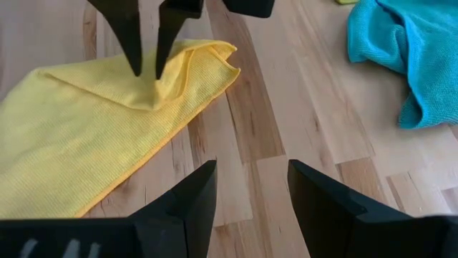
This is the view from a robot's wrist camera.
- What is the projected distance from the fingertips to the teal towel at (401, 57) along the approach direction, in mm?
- 163 mm
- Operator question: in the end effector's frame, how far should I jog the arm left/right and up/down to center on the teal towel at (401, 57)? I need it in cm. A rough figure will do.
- right 17 cm and up 4 cm
